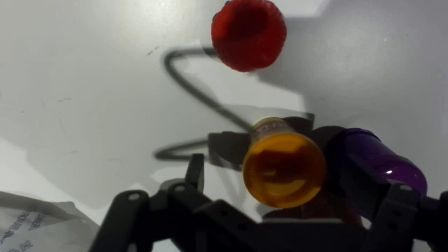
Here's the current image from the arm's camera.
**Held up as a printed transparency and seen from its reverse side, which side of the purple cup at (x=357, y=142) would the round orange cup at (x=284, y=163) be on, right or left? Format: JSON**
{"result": "right"}

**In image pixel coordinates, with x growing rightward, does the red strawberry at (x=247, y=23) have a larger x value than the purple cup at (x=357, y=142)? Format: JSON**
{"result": "no"}

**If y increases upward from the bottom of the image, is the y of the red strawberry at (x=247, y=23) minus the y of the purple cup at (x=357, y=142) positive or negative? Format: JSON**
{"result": "positive"}

